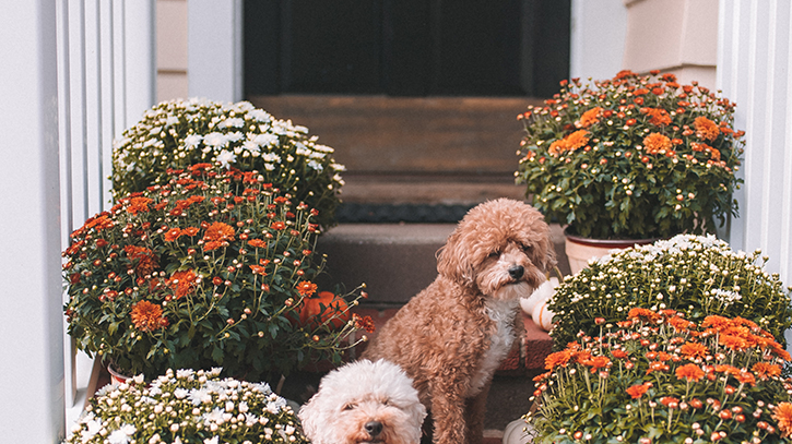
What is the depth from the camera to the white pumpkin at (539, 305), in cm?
318.8
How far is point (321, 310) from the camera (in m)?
2.62
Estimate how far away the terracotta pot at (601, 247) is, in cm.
325.0
